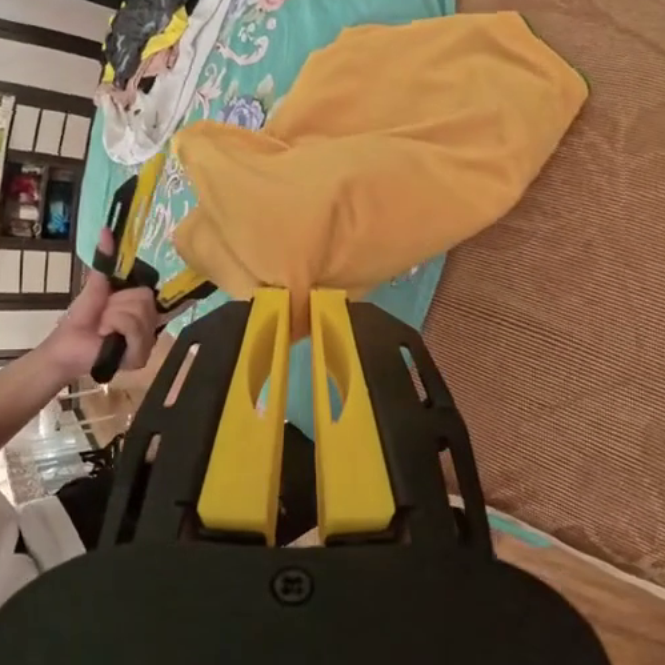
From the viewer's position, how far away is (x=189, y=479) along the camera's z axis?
0.212ft

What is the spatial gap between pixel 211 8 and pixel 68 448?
2.285 meters

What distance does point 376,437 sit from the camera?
77 millimetres

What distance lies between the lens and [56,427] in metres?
1.921

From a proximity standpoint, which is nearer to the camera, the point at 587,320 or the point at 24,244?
the point at 587,320

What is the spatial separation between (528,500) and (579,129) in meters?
0.257

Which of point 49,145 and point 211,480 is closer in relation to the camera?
point 211,480

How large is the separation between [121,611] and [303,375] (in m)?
0.318

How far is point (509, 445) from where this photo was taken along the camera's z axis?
246 mm

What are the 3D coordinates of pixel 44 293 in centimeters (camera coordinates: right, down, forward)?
(-232.5, -26.9, 245.5)

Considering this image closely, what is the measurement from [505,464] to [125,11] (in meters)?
1.228

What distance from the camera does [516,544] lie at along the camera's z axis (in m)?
0.237

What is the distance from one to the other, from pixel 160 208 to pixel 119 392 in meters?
2.314

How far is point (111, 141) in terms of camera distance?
66.2cm

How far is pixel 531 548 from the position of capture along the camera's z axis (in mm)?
230

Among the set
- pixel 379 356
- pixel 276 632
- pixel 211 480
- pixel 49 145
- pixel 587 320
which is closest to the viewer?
pixel 276 632

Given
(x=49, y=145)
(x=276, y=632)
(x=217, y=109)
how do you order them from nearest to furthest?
(x=276, y=632), (x=217, y=109), (x=49, y=145)

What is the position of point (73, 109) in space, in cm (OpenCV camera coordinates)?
(-197.0, -169.4, 210.5)

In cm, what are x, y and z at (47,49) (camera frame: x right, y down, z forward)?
(-208.6, -207.9, 173.4)

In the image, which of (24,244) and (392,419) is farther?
(24,244)

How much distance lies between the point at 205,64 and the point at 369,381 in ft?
1.998

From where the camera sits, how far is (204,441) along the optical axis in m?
0.071

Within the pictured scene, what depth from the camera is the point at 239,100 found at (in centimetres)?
42.8
